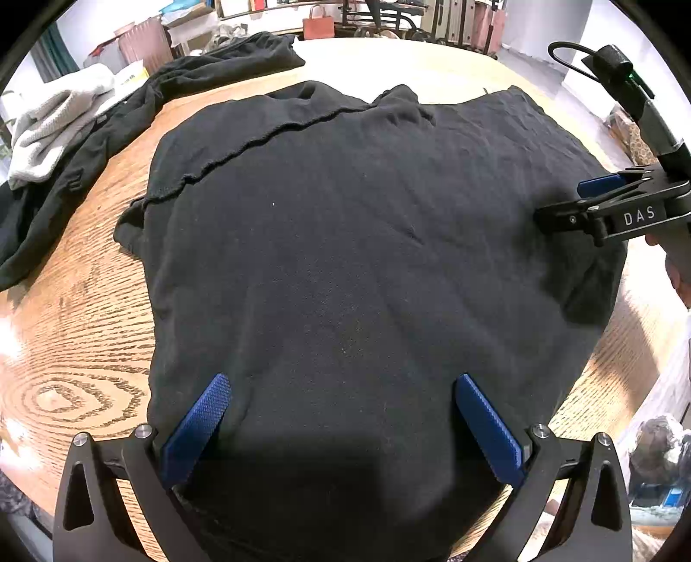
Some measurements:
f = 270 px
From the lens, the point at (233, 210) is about 13.1cm away.
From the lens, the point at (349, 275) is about 12.6cm away.
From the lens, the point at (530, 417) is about 10.6cm away.
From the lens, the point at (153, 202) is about 12.7cm away.
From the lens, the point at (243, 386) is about 11.0cm away.
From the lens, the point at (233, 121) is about 14.5cm away.
